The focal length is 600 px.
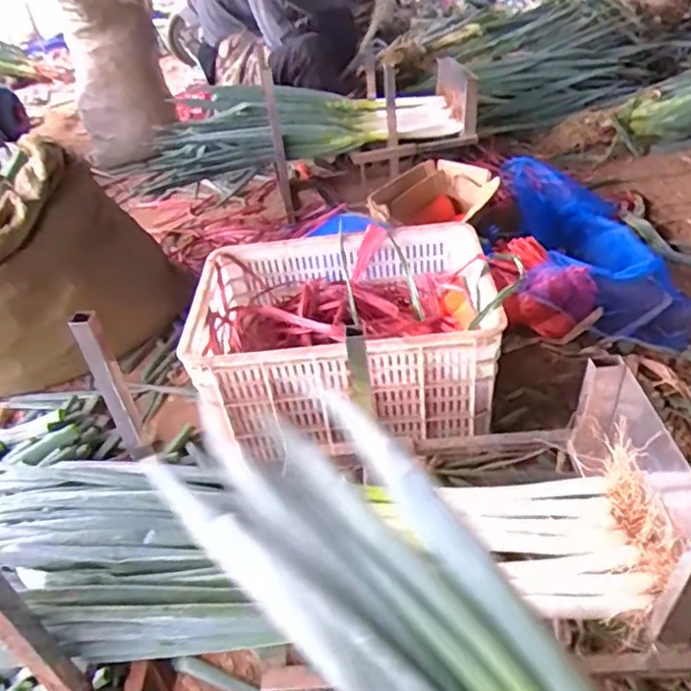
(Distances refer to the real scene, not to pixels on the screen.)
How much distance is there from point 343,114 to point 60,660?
1479mm

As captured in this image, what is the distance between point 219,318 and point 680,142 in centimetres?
177.9

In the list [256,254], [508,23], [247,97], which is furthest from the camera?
[508,23]

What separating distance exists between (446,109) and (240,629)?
1602 mm

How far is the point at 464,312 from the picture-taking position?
1.133 meters

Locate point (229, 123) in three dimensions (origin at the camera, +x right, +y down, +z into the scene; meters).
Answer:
(-0.313, -0.599, 1.615)

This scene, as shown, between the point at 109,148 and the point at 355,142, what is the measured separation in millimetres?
967

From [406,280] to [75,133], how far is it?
1648 mm

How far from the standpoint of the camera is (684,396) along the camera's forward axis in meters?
1.132

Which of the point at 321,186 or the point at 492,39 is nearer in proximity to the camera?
the point at 321,186

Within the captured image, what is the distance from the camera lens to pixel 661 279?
1.389 metres

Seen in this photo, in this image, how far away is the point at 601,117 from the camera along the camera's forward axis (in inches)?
76.48

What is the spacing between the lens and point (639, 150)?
6.574 ft

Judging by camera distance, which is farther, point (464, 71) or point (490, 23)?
point (490, 23)

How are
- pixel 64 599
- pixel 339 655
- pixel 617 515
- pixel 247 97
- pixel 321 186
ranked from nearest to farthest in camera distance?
pixel 339 655
pixel 64 599
pixel 617 515
pixel 247 97
pixel 321 186

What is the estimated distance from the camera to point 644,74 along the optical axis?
2391 mm

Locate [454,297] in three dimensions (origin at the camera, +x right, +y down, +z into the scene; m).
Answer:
(0.209, -0.092, 1.147)

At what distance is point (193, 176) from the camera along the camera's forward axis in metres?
1.598

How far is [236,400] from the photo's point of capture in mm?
972

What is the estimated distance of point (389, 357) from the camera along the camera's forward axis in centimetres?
92.8

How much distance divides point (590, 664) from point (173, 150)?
1.467m

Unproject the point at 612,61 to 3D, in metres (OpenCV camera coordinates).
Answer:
(0.964, -1.024, 2.160)

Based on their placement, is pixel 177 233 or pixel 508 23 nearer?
pixel 177 233
